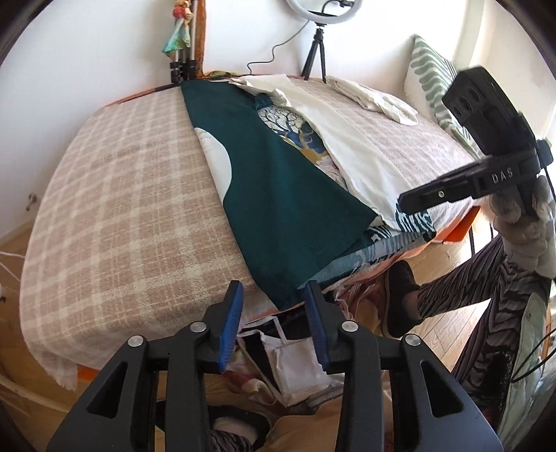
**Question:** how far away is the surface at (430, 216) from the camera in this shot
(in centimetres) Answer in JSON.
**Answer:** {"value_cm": 22.1}

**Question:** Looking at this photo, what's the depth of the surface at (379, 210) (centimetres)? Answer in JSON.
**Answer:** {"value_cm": 20.8}

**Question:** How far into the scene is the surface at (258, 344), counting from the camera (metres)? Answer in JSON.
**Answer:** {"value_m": 0.415}

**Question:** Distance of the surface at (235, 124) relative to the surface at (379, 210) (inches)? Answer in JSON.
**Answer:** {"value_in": 8.9}

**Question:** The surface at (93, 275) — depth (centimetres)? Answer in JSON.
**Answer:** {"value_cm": 13.7}

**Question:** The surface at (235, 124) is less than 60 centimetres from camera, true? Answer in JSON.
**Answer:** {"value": true}

